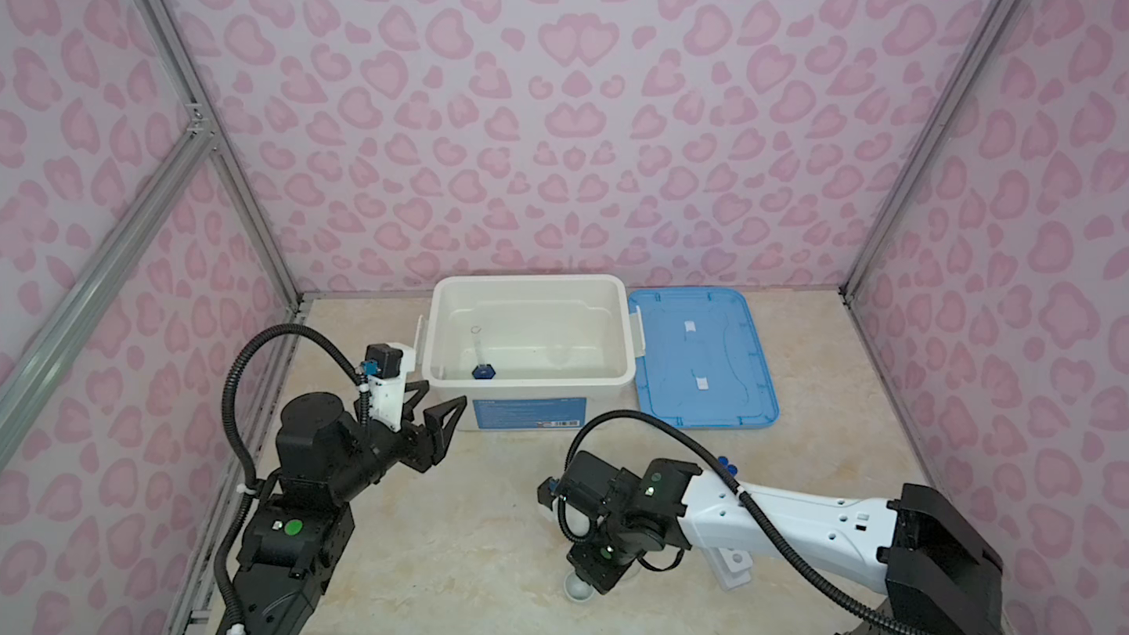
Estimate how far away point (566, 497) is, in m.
0.658
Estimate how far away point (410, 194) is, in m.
1.084
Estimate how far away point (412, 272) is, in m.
1.229
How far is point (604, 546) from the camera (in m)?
0.689
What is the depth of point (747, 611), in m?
0.831
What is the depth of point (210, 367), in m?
0.992
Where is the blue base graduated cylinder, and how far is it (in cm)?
(482, 371), 108.9 cm
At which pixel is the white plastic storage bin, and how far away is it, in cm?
(533, 352), 112.5 cm
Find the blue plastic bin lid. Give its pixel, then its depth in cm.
(703, 364), 110.6 cm
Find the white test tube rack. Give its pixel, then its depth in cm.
(734, 565), 82.6 cm
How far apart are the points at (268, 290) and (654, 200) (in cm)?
78.8
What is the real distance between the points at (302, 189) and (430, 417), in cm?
64.4
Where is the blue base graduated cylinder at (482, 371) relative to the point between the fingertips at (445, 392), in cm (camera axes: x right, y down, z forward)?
1.0, -0.9, 35.7
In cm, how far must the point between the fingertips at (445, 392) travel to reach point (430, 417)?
8.9
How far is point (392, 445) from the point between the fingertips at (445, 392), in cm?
11.6
